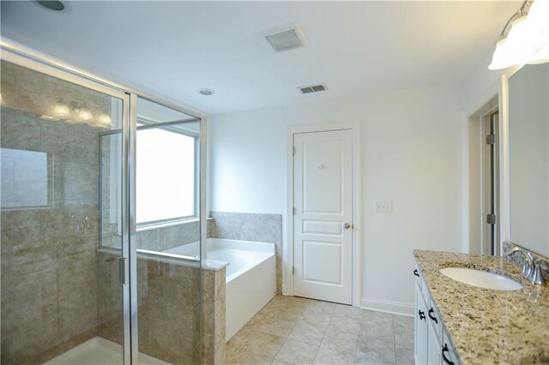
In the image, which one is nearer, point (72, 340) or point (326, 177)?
point (72, 340)

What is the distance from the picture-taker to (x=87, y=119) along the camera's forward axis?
1901mm

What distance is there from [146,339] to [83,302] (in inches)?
24.3

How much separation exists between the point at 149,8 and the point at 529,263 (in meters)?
2.48

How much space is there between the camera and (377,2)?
4.66ft

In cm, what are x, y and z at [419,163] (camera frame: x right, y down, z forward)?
(153, -20, 267)

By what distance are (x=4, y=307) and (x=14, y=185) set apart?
2.43 feet

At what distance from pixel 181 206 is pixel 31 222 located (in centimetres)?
103

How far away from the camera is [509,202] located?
1.66 metres

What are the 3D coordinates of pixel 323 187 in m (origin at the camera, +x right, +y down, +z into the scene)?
(0.59, 0.06, 3.03)

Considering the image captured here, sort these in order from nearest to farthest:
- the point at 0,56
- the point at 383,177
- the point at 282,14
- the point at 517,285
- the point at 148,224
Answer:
the point at 0,56 < the point at 517,285 < the point at 282,14 < the point at 148,224 < the point at 383,177

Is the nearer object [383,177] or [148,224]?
[148,224]

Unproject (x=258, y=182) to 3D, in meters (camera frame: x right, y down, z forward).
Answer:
(-0.21, 0.01, 3.37)

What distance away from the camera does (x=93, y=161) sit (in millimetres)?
1961

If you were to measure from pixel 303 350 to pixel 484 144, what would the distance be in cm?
241

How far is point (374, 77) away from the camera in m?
2.44

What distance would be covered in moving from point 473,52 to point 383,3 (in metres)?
1.09

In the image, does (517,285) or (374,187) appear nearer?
(517,285)

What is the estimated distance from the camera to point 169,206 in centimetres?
247

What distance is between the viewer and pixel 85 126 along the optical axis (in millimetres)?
1964

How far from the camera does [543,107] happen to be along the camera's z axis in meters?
1.35

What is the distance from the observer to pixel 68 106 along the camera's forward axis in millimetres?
1762

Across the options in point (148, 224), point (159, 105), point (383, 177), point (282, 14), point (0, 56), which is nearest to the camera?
point (0, 56)
